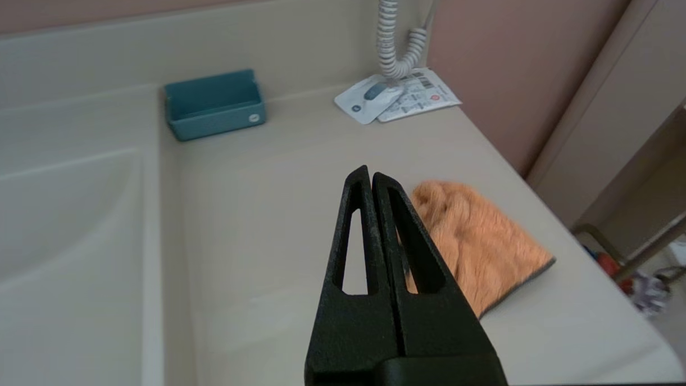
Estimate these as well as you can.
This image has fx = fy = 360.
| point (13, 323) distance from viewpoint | 14 inches |
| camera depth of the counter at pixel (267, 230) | 15 inches |
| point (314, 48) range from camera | 18 inches |
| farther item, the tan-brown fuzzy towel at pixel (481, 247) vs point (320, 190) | point (320, 190) |
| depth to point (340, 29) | 17 inches |
